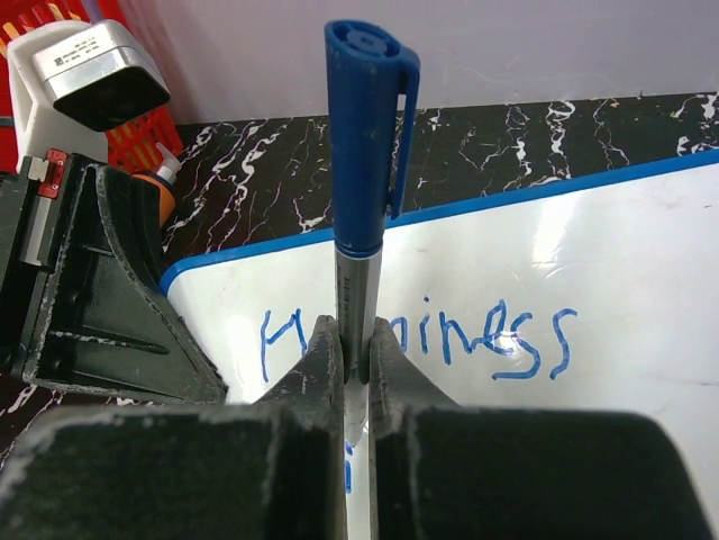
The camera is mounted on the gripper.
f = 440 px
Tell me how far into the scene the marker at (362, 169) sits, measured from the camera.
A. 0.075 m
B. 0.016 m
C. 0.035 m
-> A.
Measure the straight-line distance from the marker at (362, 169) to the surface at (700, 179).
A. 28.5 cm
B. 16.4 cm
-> B.
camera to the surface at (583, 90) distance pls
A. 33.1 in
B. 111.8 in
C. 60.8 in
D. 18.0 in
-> D.
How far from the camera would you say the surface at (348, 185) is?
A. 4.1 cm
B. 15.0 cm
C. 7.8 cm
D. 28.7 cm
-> C.
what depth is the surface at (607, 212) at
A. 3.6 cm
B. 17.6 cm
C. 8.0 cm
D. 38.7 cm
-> B.
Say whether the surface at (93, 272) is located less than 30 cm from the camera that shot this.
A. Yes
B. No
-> A.
